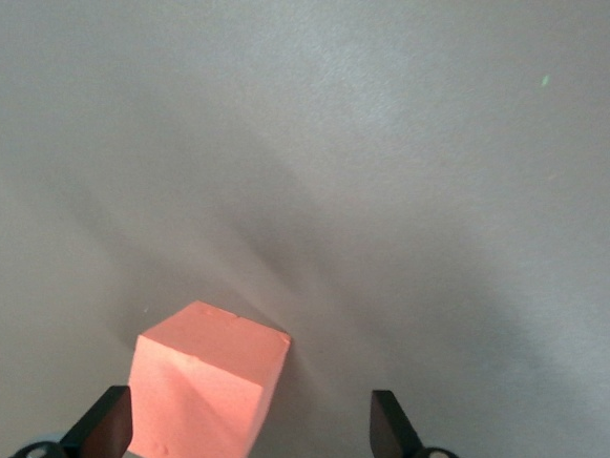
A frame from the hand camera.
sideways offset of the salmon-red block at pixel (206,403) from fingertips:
2.1 cm to the left
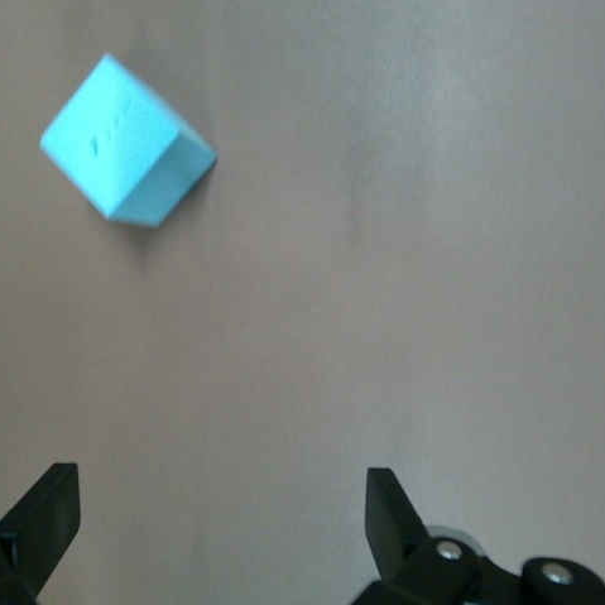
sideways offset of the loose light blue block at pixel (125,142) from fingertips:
5.6 cm to the left
